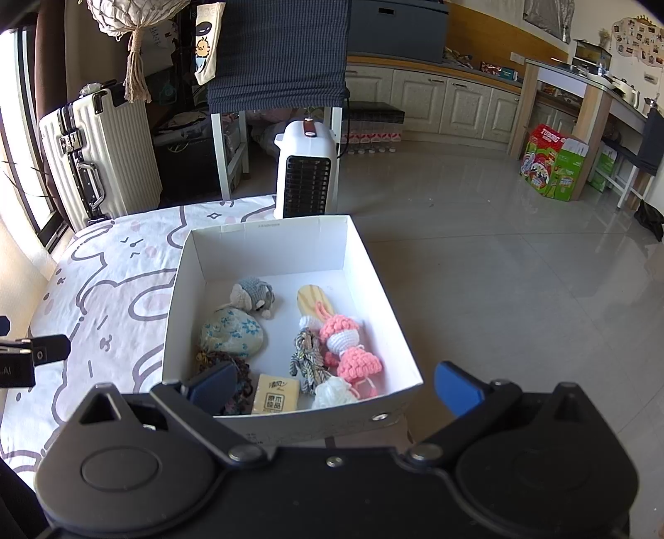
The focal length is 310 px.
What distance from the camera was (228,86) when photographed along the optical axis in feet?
2.087

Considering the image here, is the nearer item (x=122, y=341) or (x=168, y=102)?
(x=122, y=341)

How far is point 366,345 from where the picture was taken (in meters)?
0.447

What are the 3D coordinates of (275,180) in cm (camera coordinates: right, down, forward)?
(-25.6, -43.6, 120.1)

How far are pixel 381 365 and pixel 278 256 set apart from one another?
0.256m

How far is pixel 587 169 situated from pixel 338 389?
5.992 feet

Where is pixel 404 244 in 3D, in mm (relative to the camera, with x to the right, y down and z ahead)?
(204, -129, 924)

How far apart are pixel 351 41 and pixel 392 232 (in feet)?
3.767

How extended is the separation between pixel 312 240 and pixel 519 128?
1956 millimetres

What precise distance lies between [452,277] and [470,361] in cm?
27.7

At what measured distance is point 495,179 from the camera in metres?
1.405

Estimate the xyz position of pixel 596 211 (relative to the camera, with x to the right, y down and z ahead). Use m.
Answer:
(1.585, -0.463, 1.349)

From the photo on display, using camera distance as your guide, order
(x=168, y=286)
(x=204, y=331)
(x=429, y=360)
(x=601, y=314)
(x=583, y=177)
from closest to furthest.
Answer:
(x=204, y=331)
(x=168, y=286)
(x=429, y=360)
(x=601, y=314)
(x=583, y=177)

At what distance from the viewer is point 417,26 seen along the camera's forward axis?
1171 millimetres

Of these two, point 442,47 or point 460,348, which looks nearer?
point 460,348

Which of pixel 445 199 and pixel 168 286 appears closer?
pixel 168 286

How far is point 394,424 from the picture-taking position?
1.212 ft

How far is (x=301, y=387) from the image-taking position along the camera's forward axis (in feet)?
1.258

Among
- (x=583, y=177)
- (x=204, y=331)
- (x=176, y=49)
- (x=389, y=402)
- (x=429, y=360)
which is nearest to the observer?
(x=389, y=402)

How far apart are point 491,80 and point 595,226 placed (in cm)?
109.3

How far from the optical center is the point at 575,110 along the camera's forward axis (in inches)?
64.34

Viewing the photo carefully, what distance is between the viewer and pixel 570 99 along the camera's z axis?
1.729 metres

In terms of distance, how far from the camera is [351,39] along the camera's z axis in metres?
1.226
